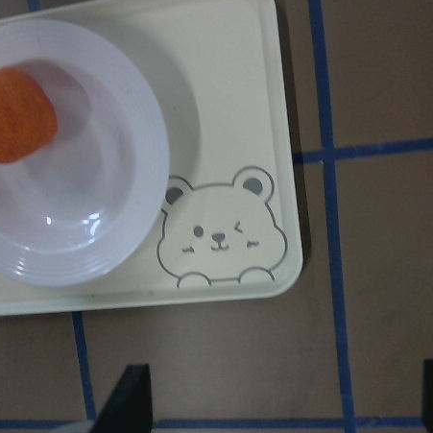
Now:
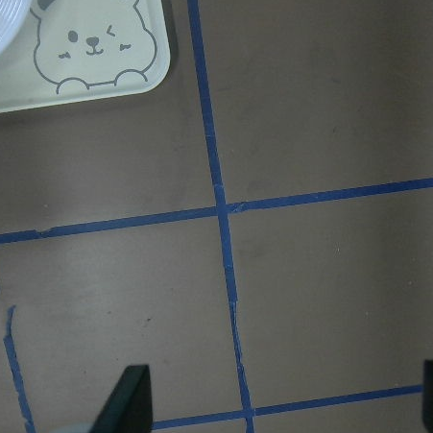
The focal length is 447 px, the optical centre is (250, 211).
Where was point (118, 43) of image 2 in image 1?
[245, 240]
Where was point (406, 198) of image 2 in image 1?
out of view
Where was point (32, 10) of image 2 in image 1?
[158, 203]
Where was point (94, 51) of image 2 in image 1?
[219, 247]
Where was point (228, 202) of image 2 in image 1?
[357, 414]
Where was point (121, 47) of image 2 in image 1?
[248, 244]
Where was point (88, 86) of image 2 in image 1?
[210, 282]
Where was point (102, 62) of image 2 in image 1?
[226, 258]
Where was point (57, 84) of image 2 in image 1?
[178, 278]
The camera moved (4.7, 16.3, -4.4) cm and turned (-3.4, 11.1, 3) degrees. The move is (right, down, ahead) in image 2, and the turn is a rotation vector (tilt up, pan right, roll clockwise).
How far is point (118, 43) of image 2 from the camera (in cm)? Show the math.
In image 1: (245, 240)
Lens distortion: small
Without the rotation = (245, 240) rotated by (3.4, -11.1, -3) degrees = (158, 216)
Parallax in y = 216 - 43 = 173 px
Pixels from centre = 216 - 211 = 5 px
Depth = (focal length * move down - pixels from centre * move ahead) / parallax = (447 * 16.3 - 5 * (-4.4)) / 173 = (7286.1 - (-22)) / 173 = 7308.1 / 173 = 42.2 cm
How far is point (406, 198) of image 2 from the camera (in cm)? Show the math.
In image 1: out of view, so can't triangulate
Depth ≈ 47.0 cm
